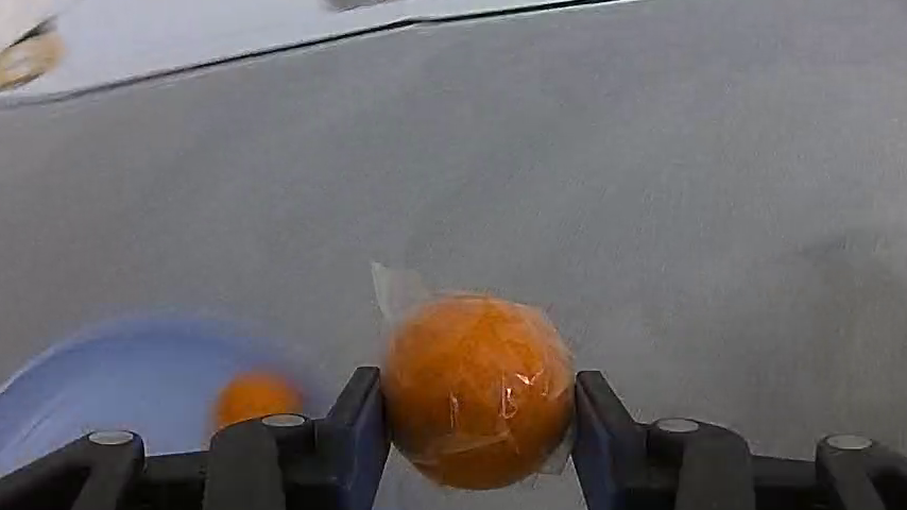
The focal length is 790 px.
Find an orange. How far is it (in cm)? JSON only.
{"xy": [474, 371], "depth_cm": 12.6}
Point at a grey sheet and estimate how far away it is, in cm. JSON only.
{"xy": [774, 203], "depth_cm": 37.4}
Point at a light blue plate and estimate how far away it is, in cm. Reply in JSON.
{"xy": [149, 376], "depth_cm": 30.9}
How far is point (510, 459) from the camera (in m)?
0.125
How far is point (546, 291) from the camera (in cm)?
35.0
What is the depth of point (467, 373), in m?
0.126
